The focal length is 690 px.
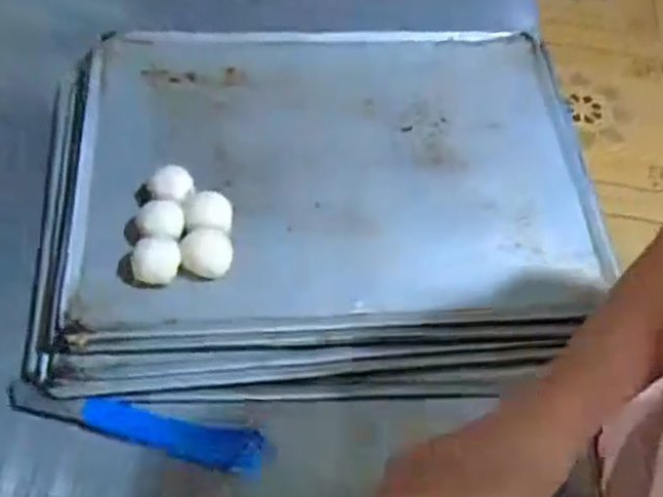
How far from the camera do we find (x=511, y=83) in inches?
27.03

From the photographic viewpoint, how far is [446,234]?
594 mm

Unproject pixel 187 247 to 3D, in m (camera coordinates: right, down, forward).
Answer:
(-0.116, -0.001, 0.554)

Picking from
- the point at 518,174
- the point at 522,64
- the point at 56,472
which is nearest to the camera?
the point at 56,472

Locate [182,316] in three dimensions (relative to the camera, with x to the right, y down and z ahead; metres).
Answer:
(-0.115, 0.052, 0.532)

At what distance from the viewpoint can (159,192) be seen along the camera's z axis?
0.574 meters

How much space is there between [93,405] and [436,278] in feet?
0.934

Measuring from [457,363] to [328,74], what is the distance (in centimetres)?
31.1

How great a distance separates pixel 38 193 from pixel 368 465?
0.393 m

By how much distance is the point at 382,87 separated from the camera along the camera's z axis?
0.671 m

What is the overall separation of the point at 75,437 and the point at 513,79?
1.689 ft

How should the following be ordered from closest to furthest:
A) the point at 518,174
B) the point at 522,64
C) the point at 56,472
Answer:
the point at 56,472 → the point at 518,174 → the point at 522,64

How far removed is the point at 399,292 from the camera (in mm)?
560

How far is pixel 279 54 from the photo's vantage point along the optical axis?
691mm

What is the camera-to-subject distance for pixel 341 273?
0.565 meters

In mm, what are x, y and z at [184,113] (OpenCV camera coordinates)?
(-135, -125, 636)

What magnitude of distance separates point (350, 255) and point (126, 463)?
0.236 m

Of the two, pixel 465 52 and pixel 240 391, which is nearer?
pixel 240 391

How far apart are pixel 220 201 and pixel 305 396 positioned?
17.3 cm

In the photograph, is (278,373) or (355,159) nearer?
(278,373)

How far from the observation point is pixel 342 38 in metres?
0.699

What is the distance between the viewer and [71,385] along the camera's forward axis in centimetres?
51.2

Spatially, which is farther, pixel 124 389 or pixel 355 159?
pixel 355 159
